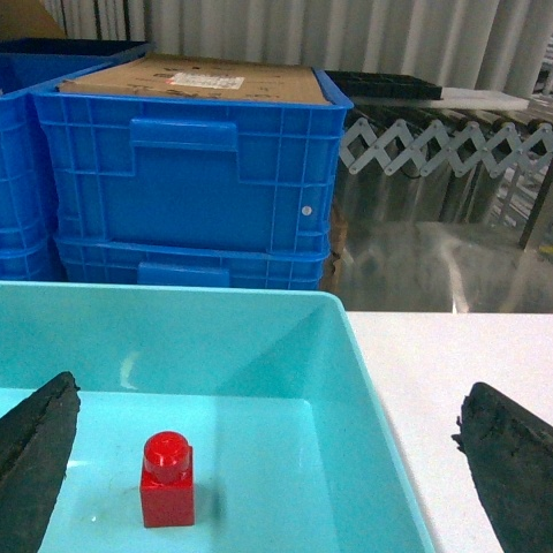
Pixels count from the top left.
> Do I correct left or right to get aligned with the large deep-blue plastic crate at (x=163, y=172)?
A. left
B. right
A. left
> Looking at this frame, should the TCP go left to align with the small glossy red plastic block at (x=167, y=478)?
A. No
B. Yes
B. Yes
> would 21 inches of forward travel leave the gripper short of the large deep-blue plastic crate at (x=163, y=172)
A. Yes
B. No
B. No
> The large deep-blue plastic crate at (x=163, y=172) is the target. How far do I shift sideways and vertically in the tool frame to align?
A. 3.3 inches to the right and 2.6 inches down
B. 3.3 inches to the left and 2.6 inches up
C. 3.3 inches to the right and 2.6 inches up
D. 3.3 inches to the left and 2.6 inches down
D. 3.3 inches to the left and 2.6 inches down
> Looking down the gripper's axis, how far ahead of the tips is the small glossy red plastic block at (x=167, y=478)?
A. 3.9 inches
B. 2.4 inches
A. 3.9 inches
